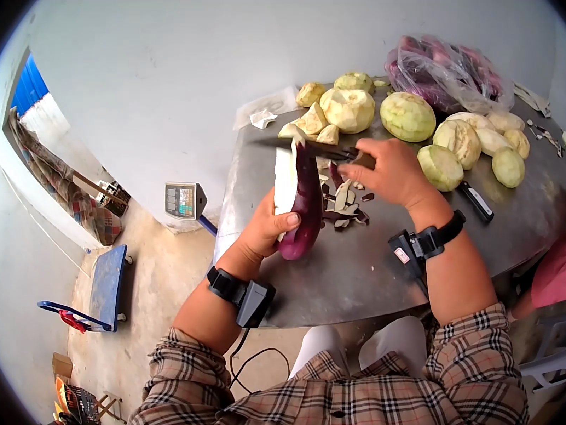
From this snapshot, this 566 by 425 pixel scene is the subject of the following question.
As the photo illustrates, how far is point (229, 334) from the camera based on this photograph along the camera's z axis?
27.3cm

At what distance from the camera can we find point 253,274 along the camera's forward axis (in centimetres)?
30.7

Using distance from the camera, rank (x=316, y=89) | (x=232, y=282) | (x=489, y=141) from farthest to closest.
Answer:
(x=316, y=89)
(x=489, y=141)
(x=232, y=282)

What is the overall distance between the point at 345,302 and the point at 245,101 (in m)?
0.850

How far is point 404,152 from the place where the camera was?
23.8 centimetres

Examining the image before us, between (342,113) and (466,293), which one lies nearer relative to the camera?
(466,293)

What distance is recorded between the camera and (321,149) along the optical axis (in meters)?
0.257

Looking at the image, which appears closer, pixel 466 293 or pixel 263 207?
pixel 466 293

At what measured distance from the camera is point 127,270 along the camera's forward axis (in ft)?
5.024

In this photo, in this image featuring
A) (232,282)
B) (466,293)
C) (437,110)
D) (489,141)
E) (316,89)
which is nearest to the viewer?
(466,293)

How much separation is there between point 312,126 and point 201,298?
440 mm

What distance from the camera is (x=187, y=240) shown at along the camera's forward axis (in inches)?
61.66

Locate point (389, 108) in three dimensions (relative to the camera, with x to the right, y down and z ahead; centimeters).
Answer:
(24.3, -24.0, 41.5)

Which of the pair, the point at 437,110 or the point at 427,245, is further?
the point at 437,110

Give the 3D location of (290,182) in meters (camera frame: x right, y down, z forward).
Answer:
(0.009, -0.036, 0.253)

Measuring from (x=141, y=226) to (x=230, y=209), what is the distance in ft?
6.556

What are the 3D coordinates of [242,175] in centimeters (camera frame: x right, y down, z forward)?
(-9.8, -9.1, 52.1)

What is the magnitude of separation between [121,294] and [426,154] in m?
2.141

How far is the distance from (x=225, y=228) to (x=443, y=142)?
49.9 centimetres

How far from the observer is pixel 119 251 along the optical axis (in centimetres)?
155.6

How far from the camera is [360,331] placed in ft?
2.931

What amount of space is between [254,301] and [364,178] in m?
0.210

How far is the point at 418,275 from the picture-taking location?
25.7 cm
